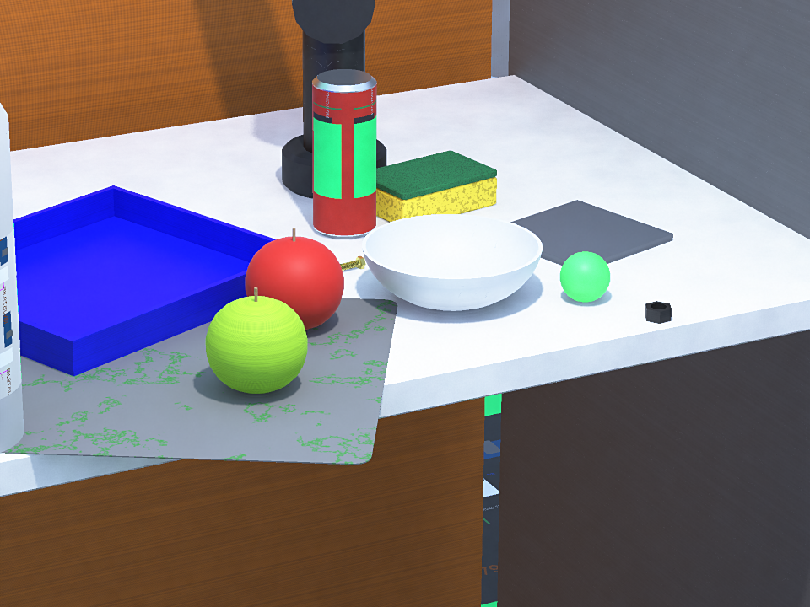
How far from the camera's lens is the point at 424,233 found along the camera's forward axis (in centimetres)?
226.0

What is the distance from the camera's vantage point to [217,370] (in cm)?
201.9

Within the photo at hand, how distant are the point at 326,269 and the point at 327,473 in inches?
32.46

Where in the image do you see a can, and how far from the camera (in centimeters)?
(344, 153), 230.0 centimeters

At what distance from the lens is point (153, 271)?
2.25 m

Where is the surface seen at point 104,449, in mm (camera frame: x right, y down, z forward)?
(-209, 102, 1949)

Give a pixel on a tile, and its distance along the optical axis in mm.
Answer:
(591, 233), 2332 mm

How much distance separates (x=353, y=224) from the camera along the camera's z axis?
91.52 inches

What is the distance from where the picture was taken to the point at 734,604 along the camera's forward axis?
2548 mm

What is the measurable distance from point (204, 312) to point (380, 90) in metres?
0.68

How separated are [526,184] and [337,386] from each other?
469 mm

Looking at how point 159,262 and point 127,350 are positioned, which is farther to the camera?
point 159,262

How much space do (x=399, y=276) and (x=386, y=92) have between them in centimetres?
67.1

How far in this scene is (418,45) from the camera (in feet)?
9.15

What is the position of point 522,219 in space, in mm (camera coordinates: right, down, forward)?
(99, -71, 2361)

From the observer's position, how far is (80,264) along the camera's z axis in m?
2.27

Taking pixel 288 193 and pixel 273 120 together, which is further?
pixel 273 120

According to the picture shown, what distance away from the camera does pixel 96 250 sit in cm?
229.4
